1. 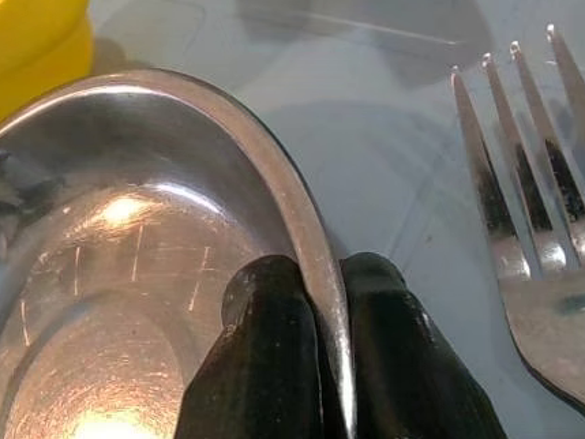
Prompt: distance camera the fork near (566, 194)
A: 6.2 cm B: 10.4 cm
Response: B

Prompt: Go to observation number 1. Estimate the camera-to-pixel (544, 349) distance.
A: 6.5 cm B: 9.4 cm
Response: B

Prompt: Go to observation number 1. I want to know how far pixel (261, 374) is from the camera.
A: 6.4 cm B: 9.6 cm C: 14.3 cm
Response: A

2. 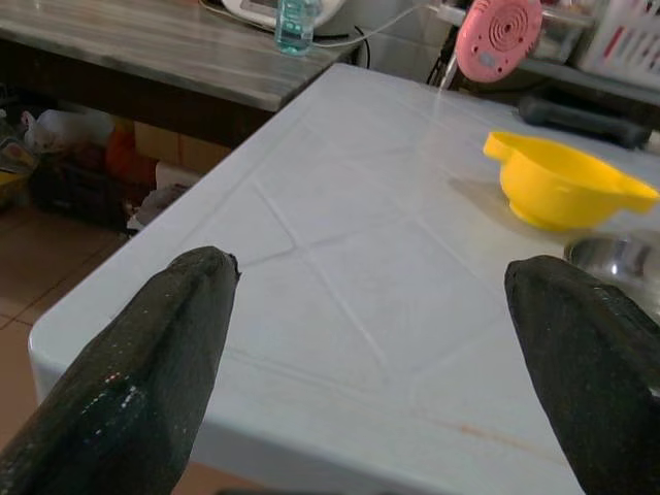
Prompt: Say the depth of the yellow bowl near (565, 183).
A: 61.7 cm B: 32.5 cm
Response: B

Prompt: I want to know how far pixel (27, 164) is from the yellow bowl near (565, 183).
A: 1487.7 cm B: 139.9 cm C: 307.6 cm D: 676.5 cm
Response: B

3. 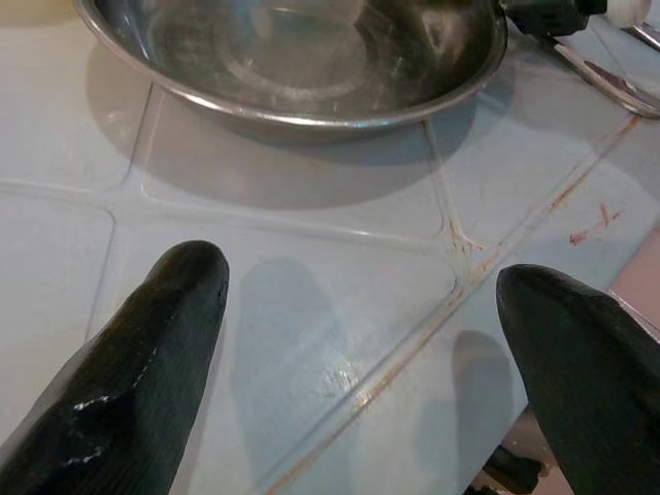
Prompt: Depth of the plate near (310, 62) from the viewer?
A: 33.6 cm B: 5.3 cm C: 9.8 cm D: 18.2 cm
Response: D

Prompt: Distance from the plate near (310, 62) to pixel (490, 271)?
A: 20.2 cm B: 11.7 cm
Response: B

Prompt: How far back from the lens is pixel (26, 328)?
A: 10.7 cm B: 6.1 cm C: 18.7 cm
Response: A

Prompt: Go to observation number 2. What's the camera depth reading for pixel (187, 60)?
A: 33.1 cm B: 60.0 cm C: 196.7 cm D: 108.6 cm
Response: B

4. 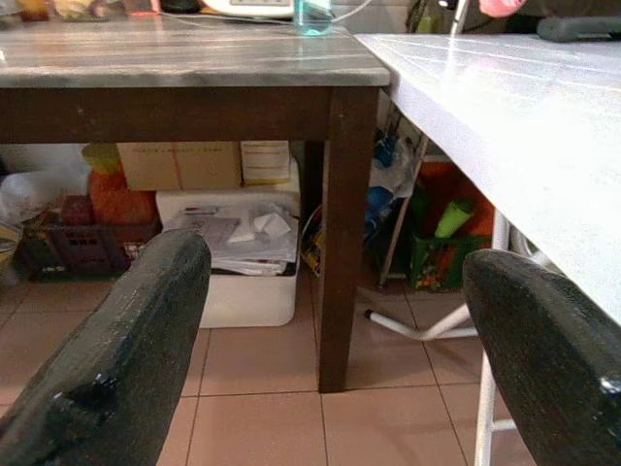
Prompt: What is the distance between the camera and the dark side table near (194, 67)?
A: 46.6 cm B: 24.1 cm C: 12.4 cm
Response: A

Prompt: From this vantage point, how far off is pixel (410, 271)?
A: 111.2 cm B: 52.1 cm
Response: A

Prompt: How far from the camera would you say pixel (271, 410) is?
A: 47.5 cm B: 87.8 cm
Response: B

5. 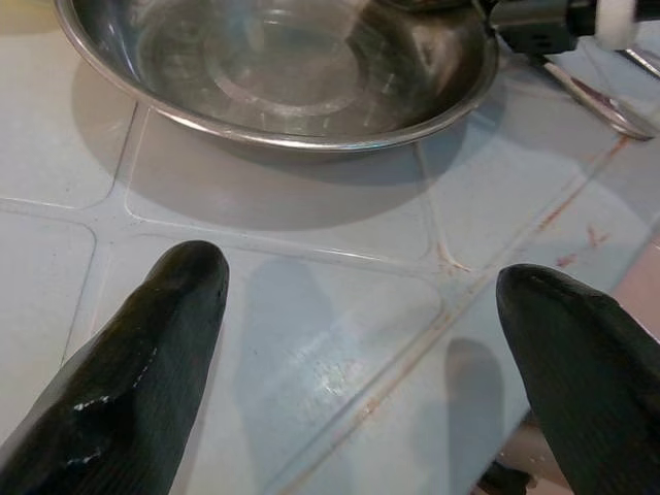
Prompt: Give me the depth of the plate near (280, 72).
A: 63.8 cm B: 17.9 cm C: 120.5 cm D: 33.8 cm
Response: B

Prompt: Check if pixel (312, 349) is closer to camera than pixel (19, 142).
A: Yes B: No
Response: A

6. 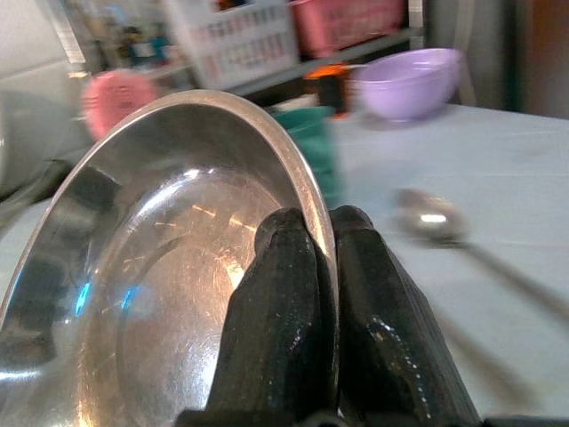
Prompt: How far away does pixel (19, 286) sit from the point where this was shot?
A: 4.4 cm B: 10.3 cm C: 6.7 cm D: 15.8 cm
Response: D

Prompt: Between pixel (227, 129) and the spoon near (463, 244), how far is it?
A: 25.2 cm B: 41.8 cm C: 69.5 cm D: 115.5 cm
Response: A

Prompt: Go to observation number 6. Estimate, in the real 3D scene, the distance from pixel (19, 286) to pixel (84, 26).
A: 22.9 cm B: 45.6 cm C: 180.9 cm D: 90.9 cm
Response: D

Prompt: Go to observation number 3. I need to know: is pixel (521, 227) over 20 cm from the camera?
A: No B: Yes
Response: A

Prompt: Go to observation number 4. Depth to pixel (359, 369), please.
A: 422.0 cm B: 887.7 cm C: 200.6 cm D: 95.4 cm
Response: D

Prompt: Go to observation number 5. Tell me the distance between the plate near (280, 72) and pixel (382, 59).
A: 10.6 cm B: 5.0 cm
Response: B

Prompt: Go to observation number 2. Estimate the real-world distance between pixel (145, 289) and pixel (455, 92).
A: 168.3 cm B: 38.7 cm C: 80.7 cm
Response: C

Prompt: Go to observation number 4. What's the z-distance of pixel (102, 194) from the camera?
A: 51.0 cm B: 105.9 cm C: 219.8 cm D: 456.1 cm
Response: B

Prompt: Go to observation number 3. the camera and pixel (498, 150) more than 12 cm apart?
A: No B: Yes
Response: B

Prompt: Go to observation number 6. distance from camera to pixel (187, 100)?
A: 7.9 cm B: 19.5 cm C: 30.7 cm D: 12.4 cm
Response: D

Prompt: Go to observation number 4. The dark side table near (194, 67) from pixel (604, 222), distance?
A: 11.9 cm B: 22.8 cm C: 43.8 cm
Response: C

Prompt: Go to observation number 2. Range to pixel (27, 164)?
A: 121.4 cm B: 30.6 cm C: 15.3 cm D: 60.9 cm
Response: A

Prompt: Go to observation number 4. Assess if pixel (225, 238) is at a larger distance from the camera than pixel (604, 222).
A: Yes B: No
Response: A

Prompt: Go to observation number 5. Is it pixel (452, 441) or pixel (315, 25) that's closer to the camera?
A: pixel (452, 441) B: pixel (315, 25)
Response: A

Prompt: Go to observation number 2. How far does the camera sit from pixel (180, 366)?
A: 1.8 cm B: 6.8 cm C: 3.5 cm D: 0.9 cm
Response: B

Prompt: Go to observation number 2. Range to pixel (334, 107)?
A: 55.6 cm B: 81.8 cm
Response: A

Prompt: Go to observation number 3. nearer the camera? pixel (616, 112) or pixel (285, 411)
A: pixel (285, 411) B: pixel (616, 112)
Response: A

